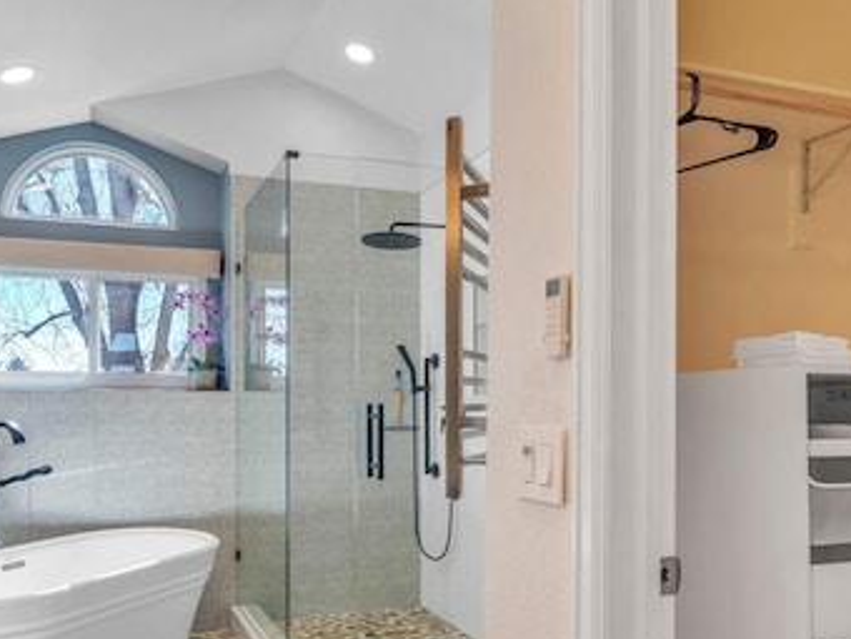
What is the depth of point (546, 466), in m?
1.194
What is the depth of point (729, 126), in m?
1.677
